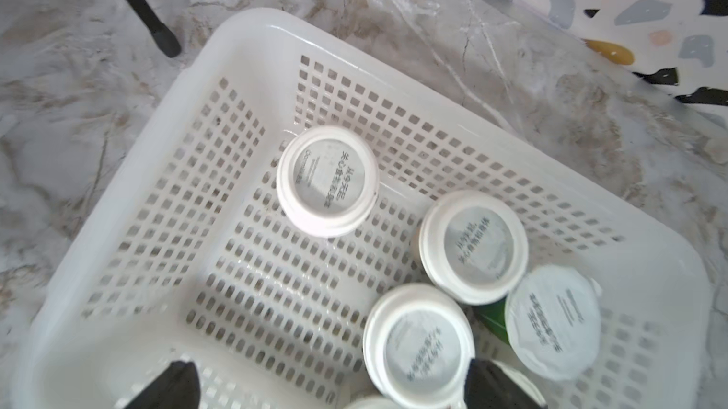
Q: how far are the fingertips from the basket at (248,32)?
roughly 7.5 inches

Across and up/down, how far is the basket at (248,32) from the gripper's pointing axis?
2.2 inches left, then 3.2 inches up

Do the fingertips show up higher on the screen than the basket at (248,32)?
no

